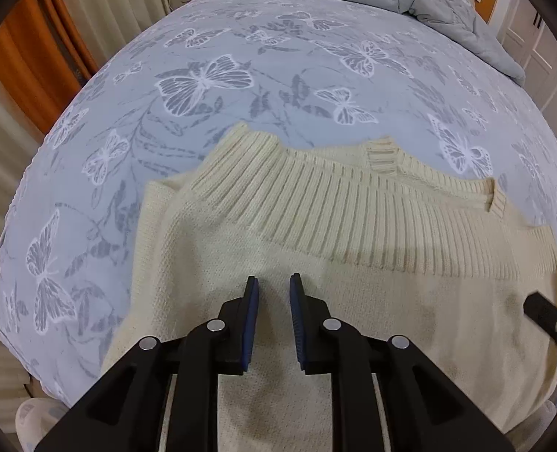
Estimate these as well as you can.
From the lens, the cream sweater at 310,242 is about 13 centimetres away.
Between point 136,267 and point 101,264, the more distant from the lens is point 101,264.
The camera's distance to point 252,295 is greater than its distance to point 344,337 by 3 centimetres.
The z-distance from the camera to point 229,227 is 13 centimetres.
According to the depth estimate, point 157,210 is 13 centimetres from the camera.
